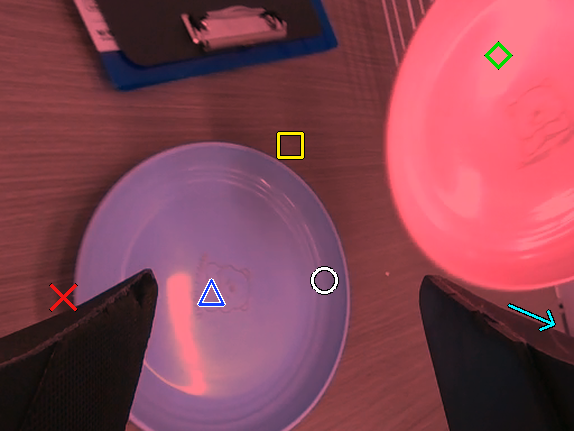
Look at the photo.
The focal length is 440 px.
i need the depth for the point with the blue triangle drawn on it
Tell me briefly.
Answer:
I'd estimate 29.1 cm.
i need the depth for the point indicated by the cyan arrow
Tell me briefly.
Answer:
About 63.2 cm from the camera.
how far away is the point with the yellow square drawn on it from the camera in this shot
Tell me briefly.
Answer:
About 37.5 cm from the camera.
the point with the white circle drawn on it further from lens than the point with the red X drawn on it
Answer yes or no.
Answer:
Yes.
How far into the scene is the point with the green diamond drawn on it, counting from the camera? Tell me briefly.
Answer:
Approximately 22.3 cm.
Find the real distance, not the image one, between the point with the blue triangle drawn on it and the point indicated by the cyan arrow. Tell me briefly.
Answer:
My estimate is 57.2 cm.
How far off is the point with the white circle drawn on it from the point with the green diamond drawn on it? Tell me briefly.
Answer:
The distance is about 19.6 cm.
